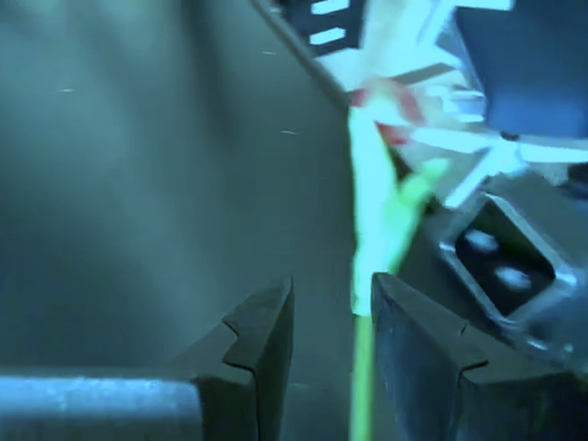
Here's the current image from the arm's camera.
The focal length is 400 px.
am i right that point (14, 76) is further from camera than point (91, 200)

yes

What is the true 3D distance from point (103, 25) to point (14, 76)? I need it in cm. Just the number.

7

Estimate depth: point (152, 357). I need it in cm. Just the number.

16

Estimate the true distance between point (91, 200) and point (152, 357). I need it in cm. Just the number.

9

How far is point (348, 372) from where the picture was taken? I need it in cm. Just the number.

16

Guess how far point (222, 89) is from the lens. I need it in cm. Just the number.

26

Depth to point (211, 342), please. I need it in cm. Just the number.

7

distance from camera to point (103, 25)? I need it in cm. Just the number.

30

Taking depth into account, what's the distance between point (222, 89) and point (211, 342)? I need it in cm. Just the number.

22

